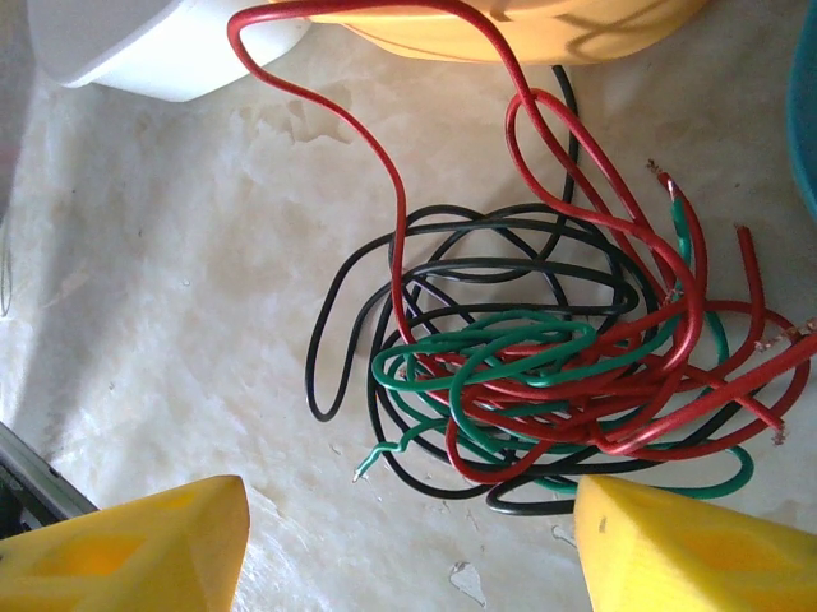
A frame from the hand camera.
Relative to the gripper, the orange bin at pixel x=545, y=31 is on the right.
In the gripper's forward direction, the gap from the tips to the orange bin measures 0.09 m.
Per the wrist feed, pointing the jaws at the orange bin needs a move up.
